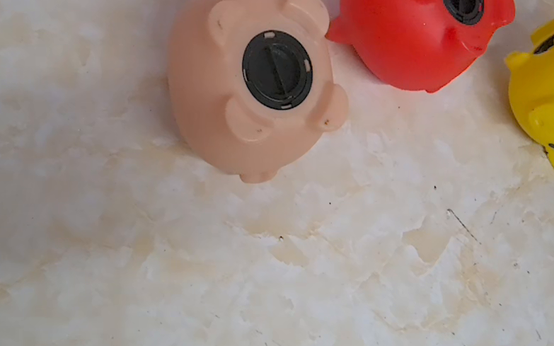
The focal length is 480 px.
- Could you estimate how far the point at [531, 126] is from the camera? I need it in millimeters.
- 417 millimeters from the camera.
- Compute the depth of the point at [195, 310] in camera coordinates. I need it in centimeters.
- 30.8 centimeters, roughly.
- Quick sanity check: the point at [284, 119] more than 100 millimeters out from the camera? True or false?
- true
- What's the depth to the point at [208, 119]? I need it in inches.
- 10.2 inches from the camera.
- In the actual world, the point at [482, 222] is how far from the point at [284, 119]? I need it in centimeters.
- Close to 22.0 centimeters.
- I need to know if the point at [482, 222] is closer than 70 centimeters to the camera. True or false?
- true
